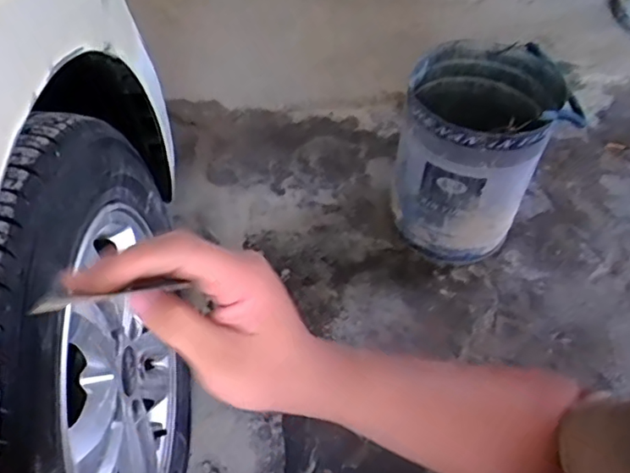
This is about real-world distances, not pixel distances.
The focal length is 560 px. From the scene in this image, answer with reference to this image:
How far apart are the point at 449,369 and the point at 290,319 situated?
160 millimetres

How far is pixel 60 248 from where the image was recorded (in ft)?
1.60

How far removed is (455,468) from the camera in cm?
44.1

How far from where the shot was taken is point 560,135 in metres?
1.14

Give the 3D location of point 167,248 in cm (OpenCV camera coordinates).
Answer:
(-7.6, 0.6, 28.9)

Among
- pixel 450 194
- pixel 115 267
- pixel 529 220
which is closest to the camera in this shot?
pixel 115 267

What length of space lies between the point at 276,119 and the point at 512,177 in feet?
1.96

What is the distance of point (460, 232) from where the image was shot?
3.600ft

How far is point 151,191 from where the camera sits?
78.6 centimetres

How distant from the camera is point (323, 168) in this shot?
1.30 meters

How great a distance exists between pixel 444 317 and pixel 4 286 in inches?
32.77

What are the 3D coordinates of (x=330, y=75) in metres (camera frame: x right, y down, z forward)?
(0.041, -0.414, 1.451)

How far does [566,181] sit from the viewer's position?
1.22m

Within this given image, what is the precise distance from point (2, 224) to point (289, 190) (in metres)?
0.87

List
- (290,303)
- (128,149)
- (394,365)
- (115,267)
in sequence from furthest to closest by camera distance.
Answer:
(128,149) > (394,365) > (290,303) > (115,267)

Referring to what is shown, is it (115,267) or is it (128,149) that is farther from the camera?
(128,149)

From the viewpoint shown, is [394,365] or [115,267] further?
[394,365]

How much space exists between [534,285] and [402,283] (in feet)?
0.88

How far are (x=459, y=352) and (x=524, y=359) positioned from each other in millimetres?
122

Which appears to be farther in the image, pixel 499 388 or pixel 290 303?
pixel 499 388

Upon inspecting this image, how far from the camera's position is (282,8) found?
1.45m

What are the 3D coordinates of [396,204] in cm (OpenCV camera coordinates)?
(16.2, -6.3, 111.0)

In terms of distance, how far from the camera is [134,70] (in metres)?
0.70
